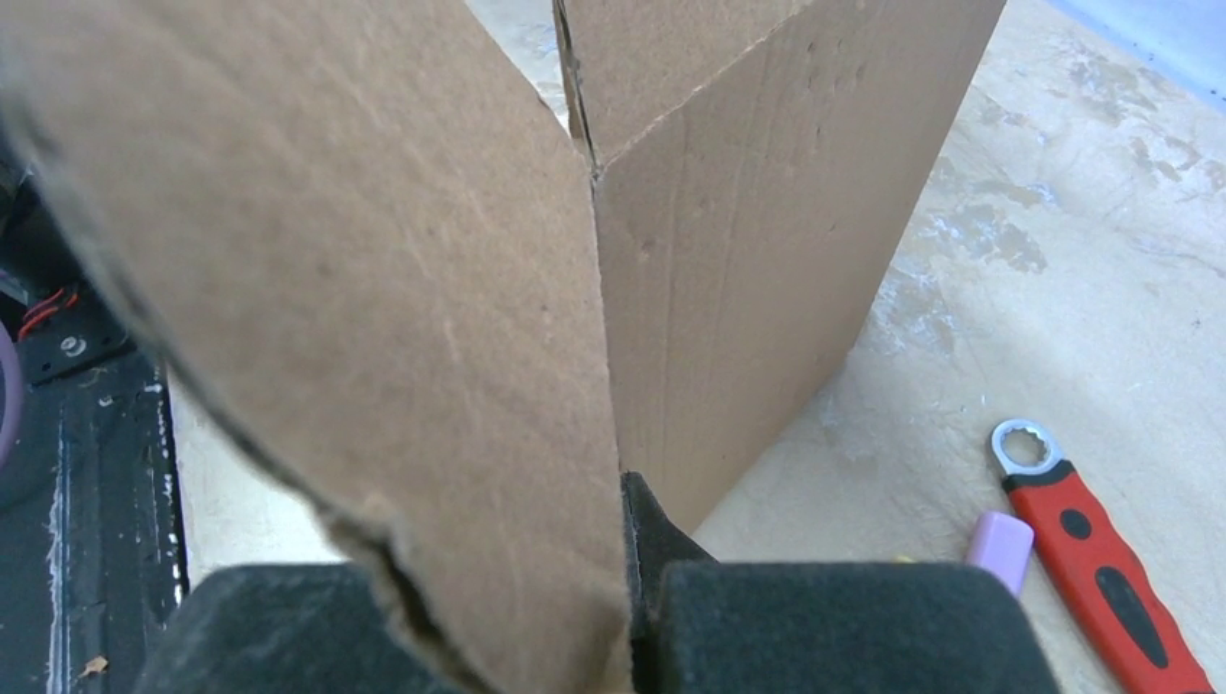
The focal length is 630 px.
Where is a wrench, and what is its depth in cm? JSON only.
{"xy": [1100, 563], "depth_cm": 27.7}
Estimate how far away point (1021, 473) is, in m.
0.306
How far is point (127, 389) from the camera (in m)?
0.409
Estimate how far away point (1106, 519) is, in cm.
28.8
